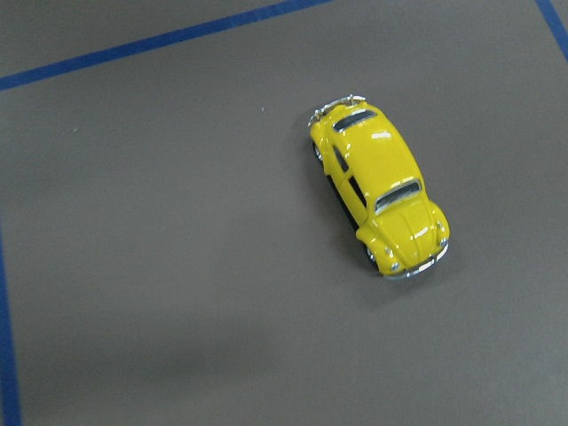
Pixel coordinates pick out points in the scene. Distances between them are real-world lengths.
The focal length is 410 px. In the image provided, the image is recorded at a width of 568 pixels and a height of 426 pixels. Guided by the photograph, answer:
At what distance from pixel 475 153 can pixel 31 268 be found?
288 millimetres

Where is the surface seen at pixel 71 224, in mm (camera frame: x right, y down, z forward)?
(-134, 8, 257)

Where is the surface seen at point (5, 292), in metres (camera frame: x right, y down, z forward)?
(-0.169, 0.049, 0.248)

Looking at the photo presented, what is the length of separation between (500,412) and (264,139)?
0.694 feet

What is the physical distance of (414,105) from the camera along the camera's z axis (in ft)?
0.894

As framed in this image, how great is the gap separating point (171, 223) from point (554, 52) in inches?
11.11

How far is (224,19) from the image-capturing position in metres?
0.290

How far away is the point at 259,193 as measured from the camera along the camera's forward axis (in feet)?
0.852

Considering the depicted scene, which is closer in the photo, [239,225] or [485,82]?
[239,225]

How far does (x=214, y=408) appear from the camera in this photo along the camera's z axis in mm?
230

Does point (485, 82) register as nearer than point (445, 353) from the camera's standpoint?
No

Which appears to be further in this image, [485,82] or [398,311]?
[485,82]

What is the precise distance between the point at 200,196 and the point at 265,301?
0.255 ft

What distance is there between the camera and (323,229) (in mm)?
253

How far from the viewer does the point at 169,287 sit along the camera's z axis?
247 mm

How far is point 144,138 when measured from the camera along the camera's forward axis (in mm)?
270

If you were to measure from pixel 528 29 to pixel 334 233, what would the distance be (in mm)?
201

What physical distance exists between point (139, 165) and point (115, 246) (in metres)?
0.054

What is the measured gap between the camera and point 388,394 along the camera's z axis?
9.06 inches

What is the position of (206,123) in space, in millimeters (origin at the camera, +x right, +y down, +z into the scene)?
(-52, -58, 272)

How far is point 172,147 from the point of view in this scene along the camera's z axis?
268mm
